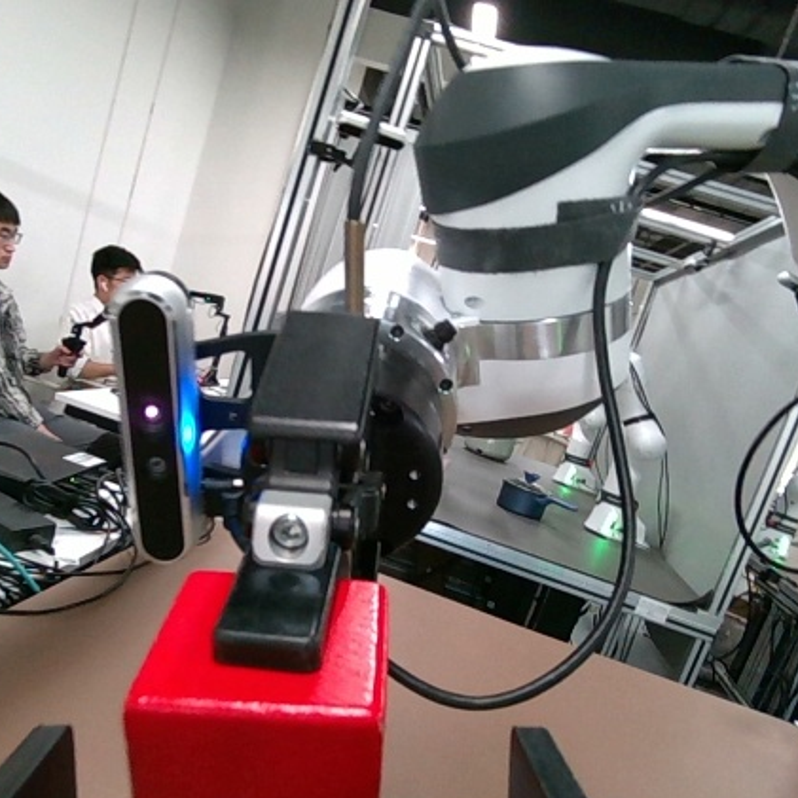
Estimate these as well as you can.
gripper to the red block @ [258, 759] move?? left right up down fwd back
(Unit: millimetres) Format: JSON Use signs: + is right and up and forward.
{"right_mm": -10, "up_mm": -10, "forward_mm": 11}
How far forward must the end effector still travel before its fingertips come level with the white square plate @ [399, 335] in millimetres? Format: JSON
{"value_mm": null}
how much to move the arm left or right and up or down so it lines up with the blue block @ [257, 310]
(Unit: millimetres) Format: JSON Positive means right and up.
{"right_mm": null, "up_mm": null}
